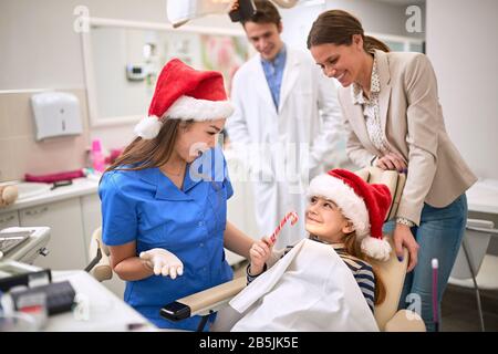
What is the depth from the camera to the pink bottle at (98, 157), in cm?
258.0
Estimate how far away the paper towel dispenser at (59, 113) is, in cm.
233.0
